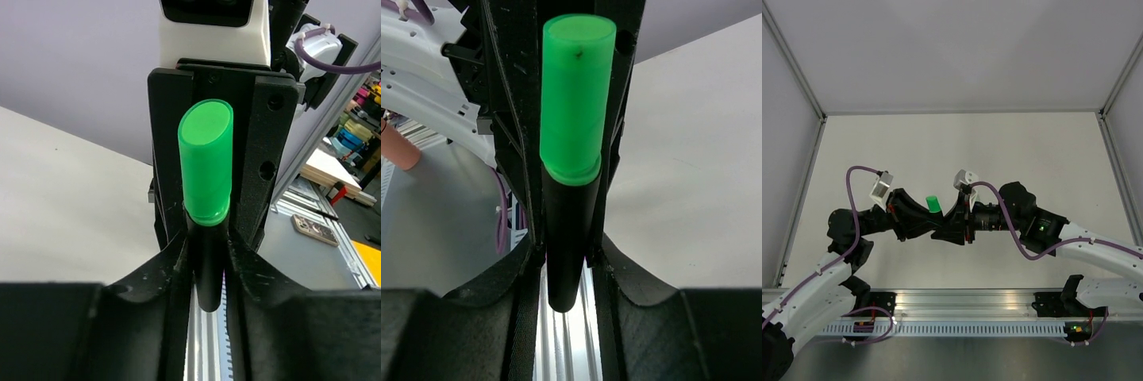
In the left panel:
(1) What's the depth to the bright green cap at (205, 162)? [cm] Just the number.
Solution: 9.3
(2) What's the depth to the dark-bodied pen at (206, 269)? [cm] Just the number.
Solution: 12.5
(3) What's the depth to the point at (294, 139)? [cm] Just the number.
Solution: 80.8
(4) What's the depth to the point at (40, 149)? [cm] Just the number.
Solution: 66.4
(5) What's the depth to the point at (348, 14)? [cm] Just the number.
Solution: 64.7
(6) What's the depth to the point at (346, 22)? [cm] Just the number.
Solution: 65.4
